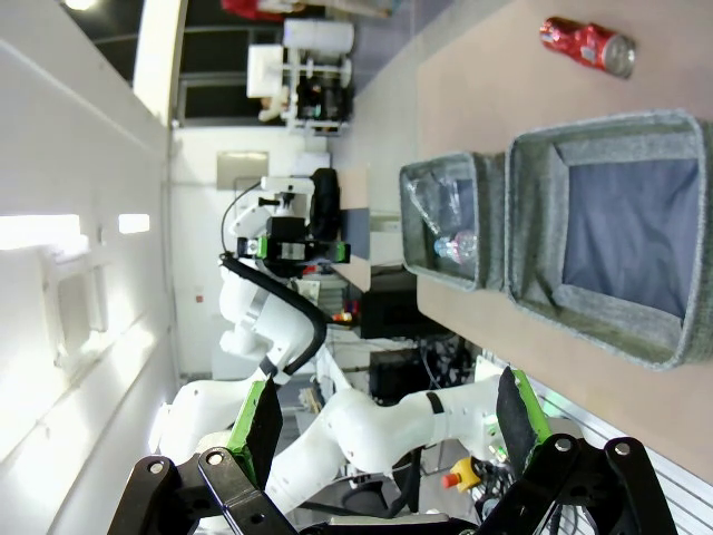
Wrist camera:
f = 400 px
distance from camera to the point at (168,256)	507 cm
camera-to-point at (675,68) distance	28 cm
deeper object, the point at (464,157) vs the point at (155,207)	the point at (155,207)
